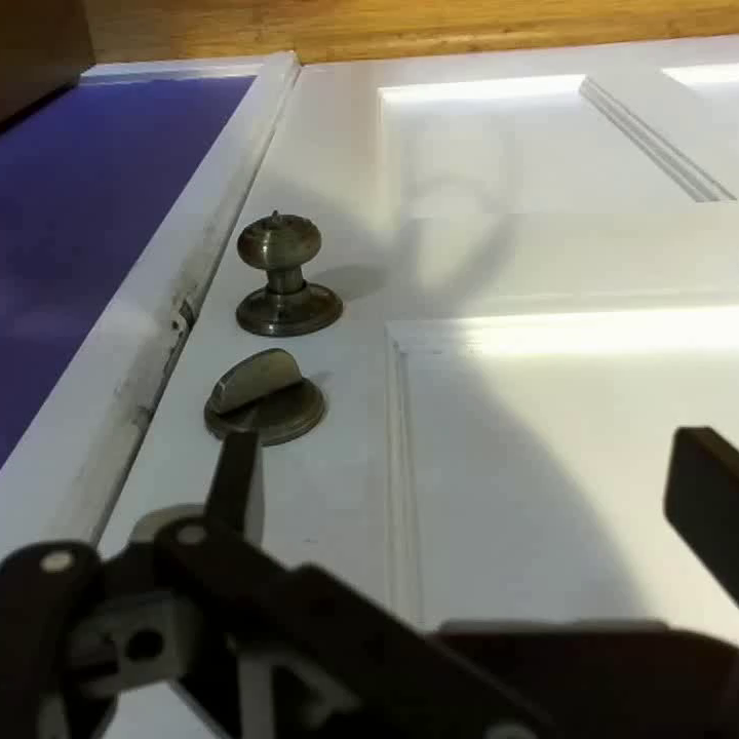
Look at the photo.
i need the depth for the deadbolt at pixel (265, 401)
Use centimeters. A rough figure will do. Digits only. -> 39
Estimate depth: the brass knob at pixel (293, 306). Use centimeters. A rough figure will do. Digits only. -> 49
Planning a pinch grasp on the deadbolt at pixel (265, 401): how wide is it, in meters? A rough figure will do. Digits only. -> 0.06
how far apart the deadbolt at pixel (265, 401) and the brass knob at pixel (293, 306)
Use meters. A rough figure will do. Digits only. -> 0.11
